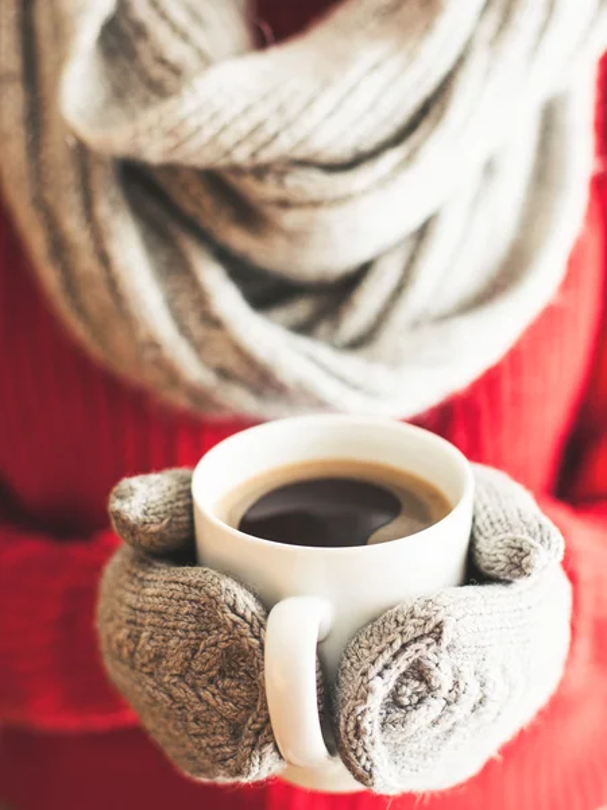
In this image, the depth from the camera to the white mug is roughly 334 mm.
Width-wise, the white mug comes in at 76 mm.
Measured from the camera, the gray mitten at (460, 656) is 349 mm away.
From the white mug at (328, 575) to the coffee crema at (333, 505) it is 58 mm.
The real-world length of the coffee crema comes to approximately 73 mm.
